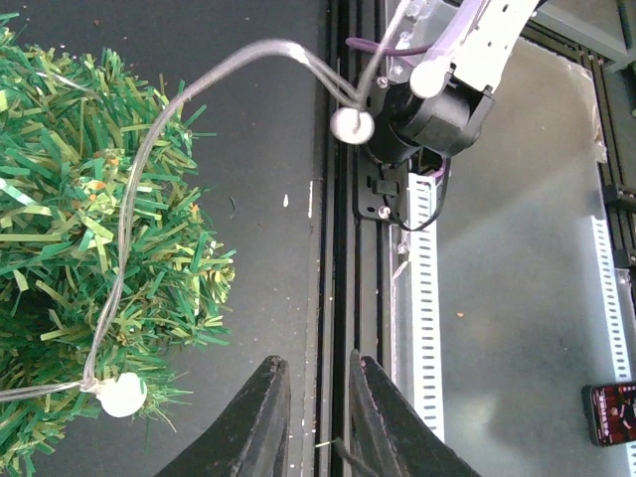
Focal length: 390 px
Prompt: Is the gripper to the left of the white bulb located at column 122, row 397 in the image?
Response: no

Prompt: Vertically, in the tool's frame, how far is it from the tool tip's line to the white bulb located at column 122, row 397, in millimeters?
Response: Looking through the wrist camera, the vertical separation between the gripper's forward line and the white bulb located at column 122, row 397 is 39 millimetres down.

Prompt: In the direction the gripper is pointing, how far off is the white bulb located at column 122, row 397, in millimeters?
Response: The forward offset of the white bulb located at column 122, row 397 from the gripper's fingertips along the gripper's pointing direction is 28 millimetres.

